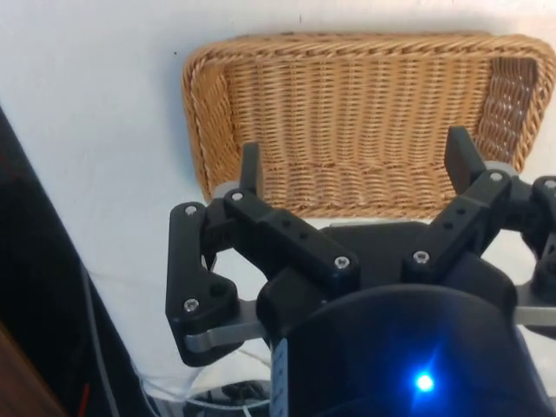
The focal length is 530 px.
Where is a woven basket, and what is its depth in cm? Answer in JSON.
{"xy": [348, 113], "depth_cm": 49.9}
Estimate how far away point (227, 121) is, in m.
0.499
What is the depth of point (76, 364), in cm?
113.7
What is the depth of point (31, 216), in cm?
126.2
